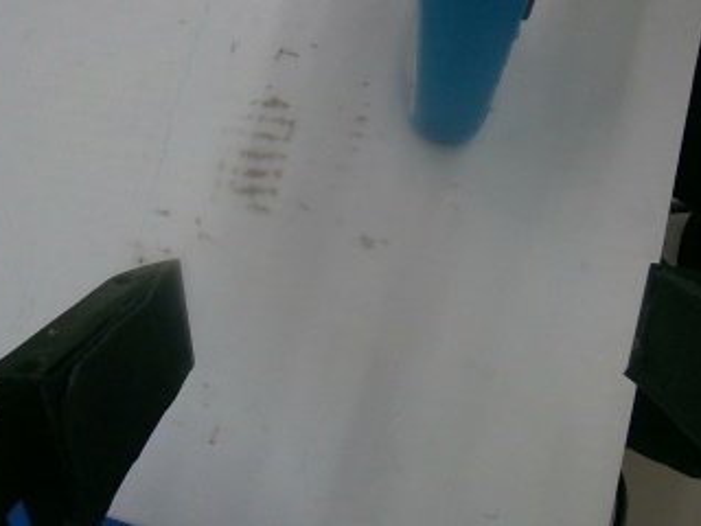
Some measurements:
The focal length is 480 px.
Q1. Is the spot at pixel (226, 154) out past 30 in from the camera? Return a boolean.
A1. false

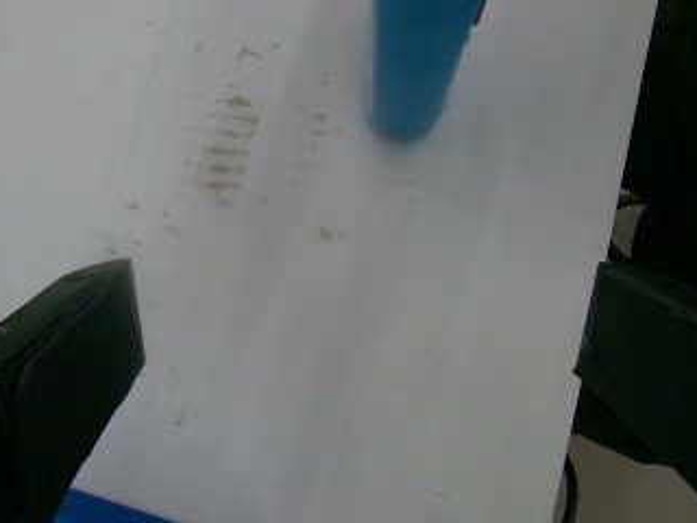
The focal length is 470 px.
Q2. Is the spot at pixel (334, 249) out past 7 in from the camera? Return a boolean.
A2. true

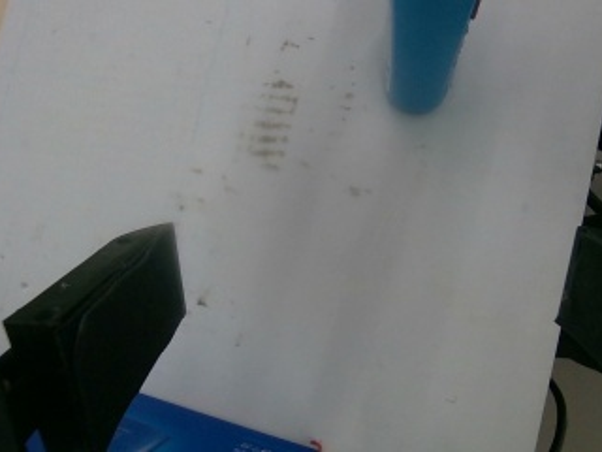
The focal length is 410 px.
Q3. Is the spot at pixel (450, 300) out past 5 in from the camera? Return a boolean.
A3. true

